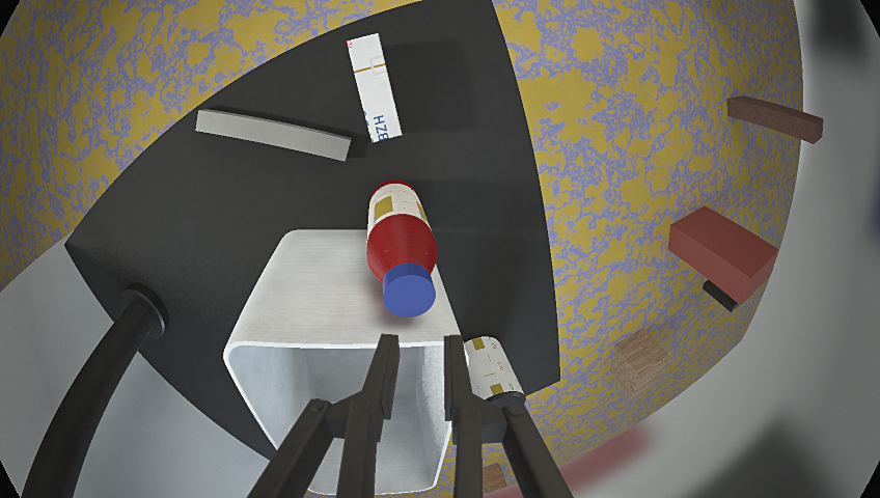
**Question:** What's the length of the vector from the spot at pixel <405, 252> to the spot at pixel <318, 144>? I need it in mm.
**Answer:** 149

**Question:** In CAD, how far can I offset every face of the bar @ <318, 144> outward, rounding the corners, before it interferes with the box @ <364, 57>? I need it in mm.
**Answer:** 21

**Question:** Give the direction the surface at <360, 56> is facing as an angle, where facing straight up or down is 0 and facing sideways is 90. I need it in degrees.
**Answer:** 0

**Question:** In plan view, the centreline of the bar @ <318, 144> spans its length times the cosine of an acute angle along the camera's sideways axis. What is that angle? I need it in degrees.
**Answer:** 20

